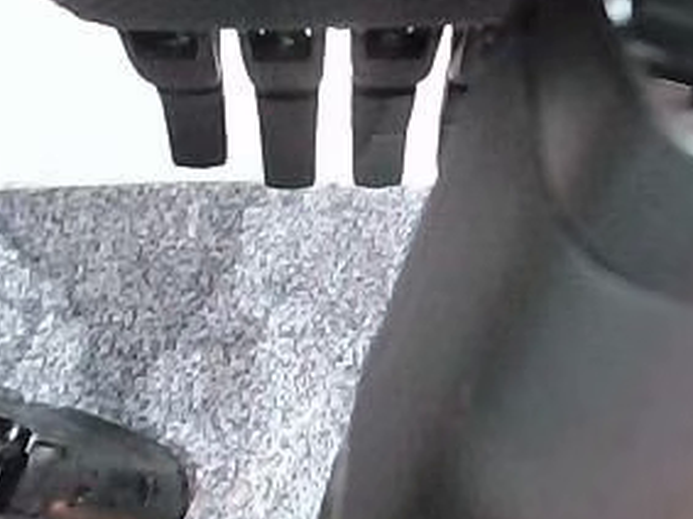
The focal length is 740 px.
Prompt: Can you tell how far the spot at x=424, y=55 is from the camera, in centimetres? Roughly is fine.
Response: ~14 centimetres

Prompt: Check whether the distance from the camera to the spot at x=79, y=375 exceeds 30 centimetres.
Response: yes

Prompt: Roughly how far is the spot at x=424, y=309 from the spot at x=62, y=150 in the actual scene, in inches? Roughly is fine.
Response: ~17 inches

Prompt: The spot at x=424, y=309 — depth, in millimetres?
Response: ~66 millimetres

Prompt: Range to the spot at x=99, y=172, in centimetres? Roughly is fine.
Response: ~45 centimetres

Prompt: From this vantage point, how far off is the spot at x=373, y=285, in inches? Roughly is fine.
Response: ~20 inches

